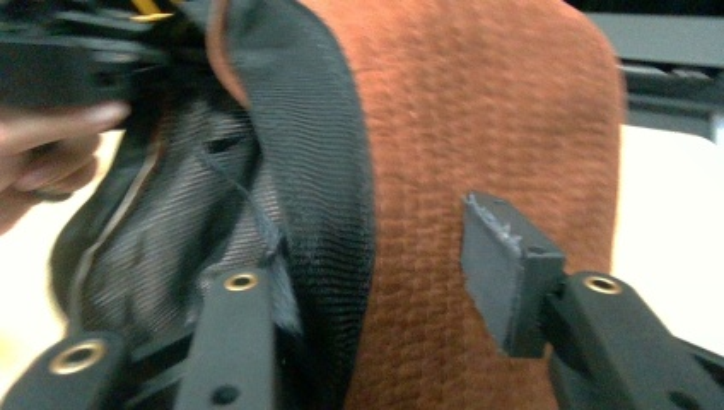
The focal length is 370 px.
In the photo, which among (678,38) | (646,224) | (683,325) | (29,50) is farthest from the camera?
(678,38)

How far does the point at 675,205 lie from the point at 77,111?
1.541 feet

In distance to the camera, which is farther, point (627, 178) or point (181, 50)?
point (627, 178)

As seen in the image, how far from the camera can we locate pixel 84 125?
0.178m

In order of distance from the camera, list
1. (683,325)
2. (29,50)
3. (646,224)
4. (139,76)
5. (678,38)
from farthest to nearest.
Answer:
(678,38) > (646,224) > (683,325) > (139,76) > (29,50)

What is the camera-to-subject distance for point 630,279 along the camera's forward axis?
299 millimetres

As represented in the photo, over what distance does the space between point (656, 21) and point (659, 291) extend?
5.009 feet

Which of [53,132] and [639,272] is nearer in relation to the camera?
[53,132]

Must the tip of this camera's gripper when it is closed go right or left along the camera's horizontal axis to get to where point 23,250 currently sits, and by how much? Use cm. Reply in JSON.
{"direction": "left", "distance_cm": 37.8}

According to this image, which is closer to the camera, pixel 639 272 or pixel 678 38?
pixel 639 272

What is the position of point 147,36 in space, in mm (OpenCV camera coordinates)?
(-110, -87, 190)

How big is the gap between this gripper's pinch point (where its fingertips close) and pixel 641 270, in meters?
0.296

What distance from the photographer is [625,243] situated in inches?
12.77

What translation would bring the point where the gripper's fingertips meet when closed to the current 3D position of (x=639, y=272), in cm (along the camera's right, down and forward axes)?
(21.9, 4.9, 19.0)

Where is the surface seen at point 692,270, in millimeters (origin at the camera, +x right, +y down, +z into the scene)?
(267, 53, 297)

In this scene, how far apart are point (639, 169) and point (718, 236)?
3.86 inches

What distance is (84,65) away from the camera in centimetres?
15.9

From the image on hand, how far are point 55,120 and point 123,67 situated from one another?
0.142 ft

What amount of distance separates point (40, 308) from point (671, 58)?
1893 mm

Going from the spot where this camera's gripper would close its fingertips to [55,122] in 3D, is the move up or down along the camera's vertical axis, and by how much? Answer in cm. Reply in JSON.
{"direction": "up", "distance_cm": 4.6}

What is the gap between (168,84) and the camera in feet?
0.632

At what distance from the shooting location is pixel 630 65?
1.791 meters

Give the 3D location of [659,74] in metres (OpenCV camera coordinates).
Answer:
(1.427, -0.623, 1.760)

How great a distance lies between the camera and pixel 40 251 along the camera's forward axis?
1.306 feet

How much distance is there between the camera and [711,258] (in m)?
0.304

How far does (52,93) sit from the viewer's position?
160mm

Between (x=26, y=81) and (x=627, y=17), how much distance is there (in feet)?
5.882
